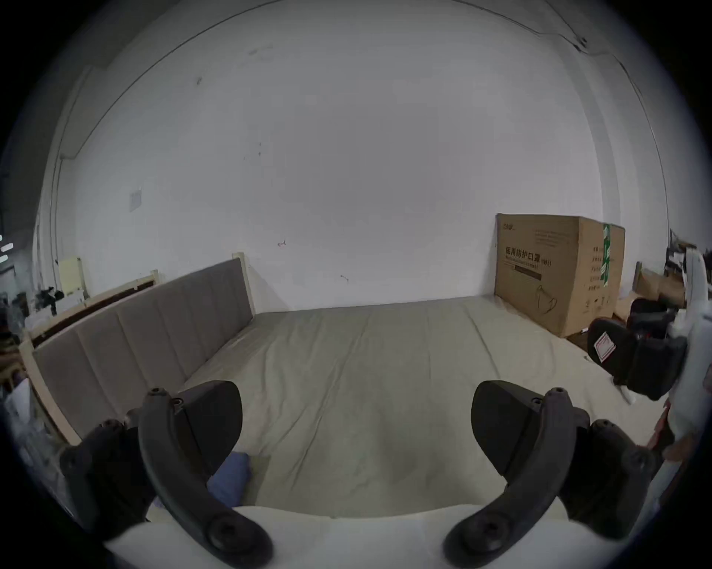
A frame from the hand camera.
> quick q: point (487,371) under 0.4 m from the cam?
no
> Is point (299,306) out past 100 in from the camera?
no
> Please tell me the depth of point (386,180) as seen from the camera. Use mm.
994 mm
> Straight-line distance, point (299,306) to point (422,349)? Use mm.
765 mm
